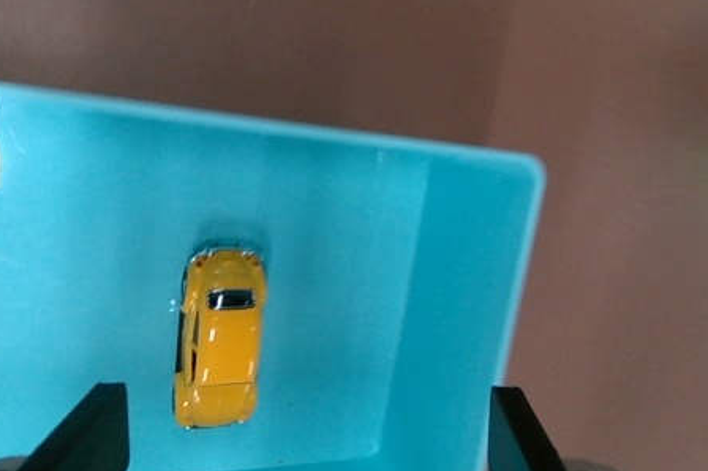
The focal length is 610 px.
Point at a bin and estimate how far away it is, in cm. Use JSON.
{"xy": [471, 255], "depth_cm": 35.2}
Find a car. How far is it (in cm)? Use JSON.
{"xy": [222, 339], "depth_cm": 32.7}
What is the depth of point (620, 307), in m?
0.493
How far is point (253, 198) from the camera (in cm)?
36.1
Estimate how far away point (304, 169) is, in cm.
36.9
